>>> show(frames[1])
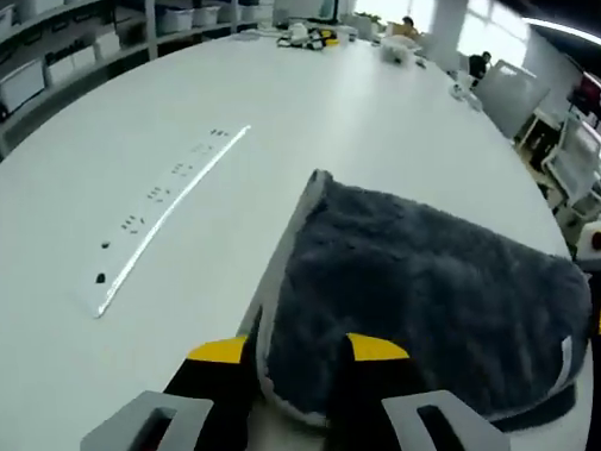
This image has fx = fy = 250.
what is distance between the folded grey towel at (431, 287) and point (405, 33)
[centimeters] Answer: 403.4 cm
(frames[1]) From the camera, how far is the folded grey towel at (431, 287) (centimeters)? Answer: 15.0 cm
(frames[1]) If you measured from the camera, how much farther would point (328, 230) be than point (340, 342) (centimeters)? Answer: 5.7 cm
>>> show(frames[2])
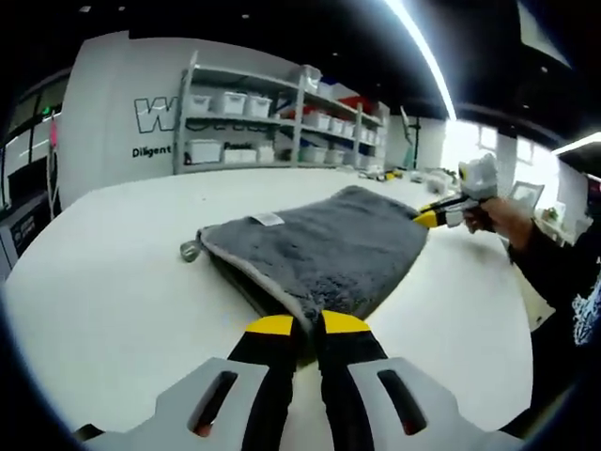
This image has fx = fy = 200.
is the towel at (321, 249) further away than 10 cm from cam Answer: Yes
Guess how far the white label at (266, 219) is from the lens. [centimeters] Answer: 22.7 cm
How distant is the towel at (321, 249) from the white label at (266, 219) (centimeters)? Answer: 7.8 cm
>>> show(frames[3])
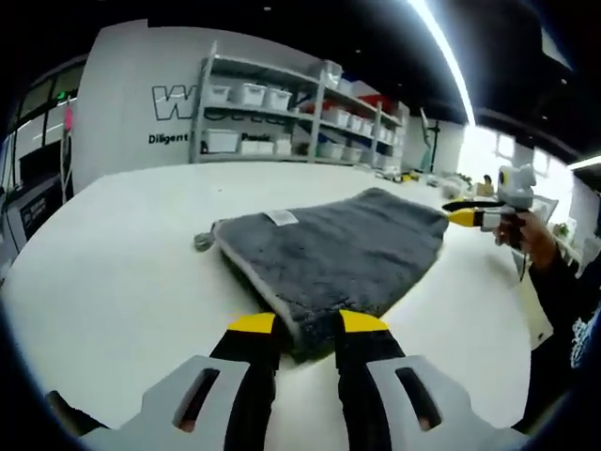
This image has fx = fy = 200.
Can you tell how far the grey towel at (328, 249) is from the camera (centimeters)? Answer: 18.5 cm
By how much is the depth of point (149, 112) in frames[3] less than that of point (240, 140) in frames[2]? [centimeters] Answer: 104.8 cm
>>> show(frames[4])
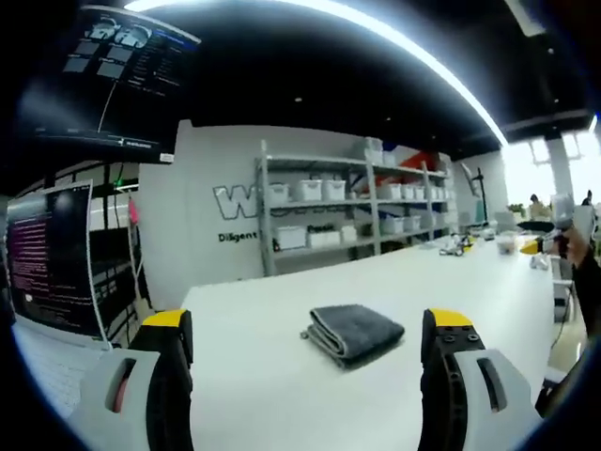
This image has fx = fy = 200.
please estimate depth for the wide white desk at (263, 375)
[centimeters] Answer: 30.3 cm
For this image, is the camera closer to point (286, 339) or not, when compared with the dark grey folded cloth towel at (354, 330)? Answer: No
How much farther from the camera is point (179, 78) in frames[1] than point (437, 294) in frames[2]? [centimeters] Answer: 31.7 cm
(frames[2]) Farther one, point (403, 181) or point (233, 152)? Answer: Point (233, 152)
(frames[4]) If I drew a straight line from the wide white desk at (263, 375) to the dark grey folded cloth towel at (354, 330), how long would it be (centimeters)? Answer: 20.7 cm
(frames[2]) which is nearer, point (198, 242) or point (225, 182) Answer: Point (198, 242)
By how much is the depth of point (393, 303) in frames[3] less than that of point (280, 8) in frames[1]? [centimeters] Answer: 354.7 cm
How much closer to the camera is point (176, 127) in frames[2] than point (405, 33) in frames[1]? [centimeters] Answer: 73.9 cm
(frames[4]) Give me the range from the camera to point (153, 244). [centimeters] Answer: 205.4 cm
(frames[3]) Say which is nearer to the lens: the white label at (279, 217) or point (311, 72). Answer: The white label at (279, 217)
